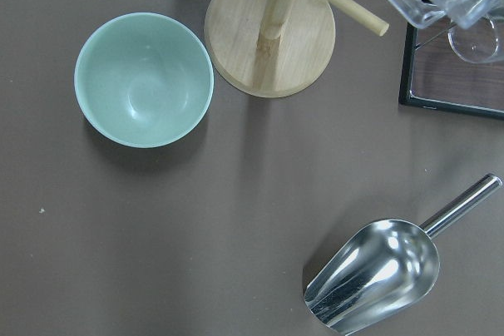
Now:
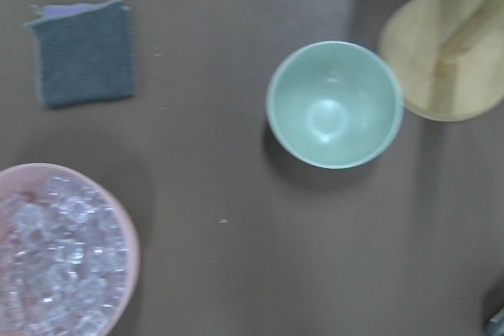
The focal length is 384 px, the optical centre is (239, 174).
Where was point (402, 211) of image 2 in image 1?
[229, 189]
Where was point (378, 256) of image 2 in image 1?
[208, 235]
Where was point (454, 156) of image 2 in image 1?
[278, 132]
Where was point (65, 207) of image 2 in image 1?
out of view
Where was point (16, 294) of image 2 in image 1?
out of view
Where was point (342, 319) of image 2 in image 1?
[173, 302]
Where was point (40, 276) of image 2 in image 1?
out of view
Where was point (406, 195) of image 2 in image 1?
[233, 172]
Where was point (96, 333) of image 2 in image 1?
out of view
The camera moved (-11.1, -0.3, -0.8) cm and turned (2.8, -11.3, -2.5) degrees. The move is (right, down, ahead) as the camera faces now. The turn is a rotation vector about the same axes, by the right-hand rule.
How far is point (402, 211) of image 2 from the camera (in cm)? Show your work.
Same point in image 1: (229, 189)
Lens distortion: small
With the camera's turn undone = (229, 189) rotated by (-2.8, 11.3, 2.5) degrees = (304, 209)
Shift in x = 304 - 402 = -98 px
Pixels from centre = 304 - 239 = 65 px
Depth = (focal length * move right - pixels from centre * move ahead) / shift = (384 * (-11.1) - 65 * (-0.8)) / (-98) = (-4262.4 - (-52)) / (-98) = -4210.4 / (-98) = 43.0 cm
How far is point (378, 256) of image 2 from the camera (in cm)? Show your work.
Same point in image 1: (208, 235)
Lens distortion: small
With the camera's turn undone = (208, 235) rotated by (-2.8, 11.3, 2.5) degrees = (281, 255)
Shift in x = 281 - 378 = -97 px
Pixels from centre = 281 - 239 = 42 px
Depth = (focal length * move right - pixels from centre * move ahead) / shift = (384 * (-11.1) - 42 * (-0.8)) / (-97) = (-4262.4 - (-33.6)) / (-97) = -4228.8 / (-97) = 43.6 cm
